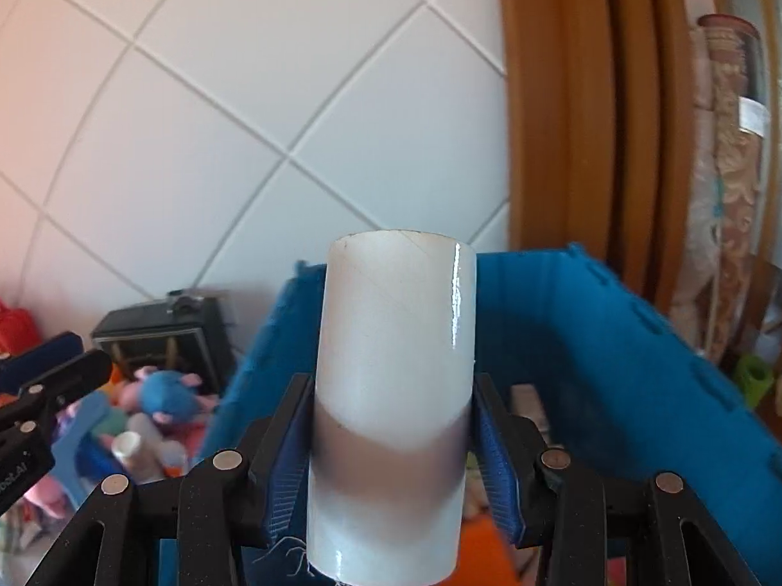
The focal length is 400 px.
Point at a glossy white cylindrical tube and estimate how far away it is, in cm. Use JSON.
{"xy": [397, 318], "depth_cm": 9.7}
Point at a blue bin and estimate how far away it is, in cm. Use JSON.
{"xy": [629, 398], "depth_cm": 35.0}
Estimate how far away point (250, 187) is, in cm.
70.9
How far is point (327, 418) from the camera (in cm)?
9.8
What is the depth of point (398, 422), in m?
0.090
